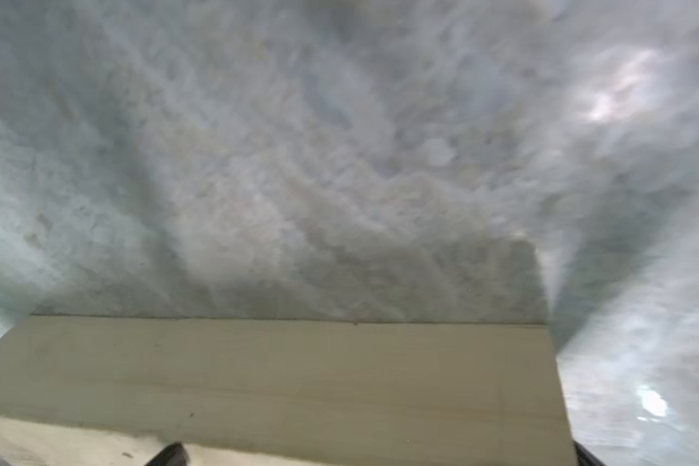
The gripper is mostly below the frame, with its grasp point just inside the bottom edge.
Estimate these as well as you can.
[request] Looking at the wrist feed, should the fingers be moved up or down to point at the wooden block @ [392, 435]?
[reply] up
[request] Which way, and how far, should the hand shift sideways to be centered on the wooden block @ [392, 435]?
[reply] 0.6cm to the right
